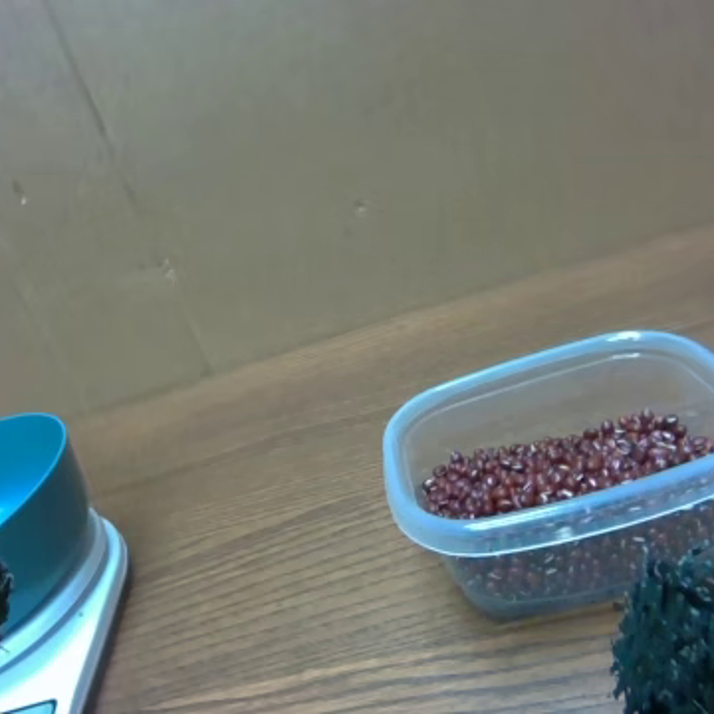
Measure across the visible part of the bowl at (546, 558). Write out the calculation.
Physical span ≈ 12.7 cm
Opposite edges: (547, 349), (621, 592)
Span in pixels = sqrt((621 - 547)^2 + (592 - 349)^2) = 254 px
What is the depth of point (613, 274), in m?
0.556
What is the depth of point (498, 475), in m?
0.319
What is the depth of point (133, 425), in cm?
61.3
